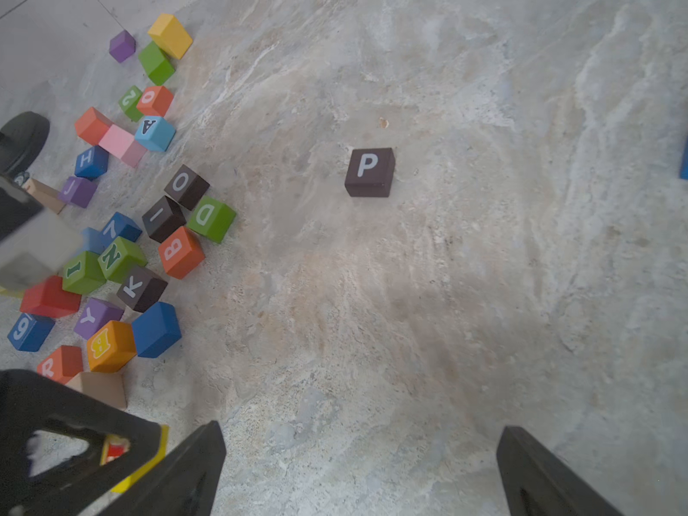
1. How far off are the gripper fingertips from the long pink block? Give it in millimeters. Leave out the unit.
415
